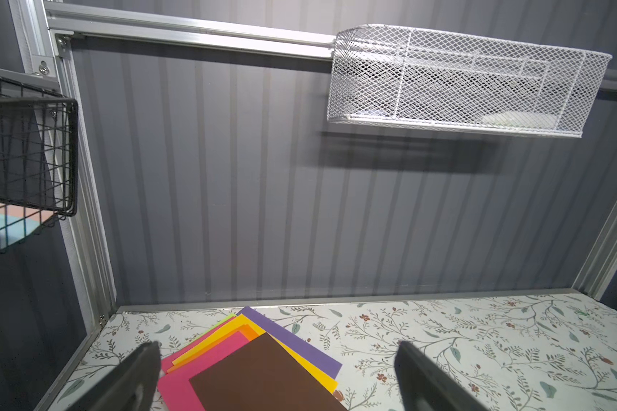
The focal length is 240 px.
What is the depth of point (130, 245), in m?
0.47
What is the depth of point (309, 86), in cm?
42.9
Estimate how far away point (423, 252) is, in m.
0.58
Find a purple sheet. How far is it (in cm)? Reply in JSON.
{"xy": [328, 365], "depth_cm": 39.5}
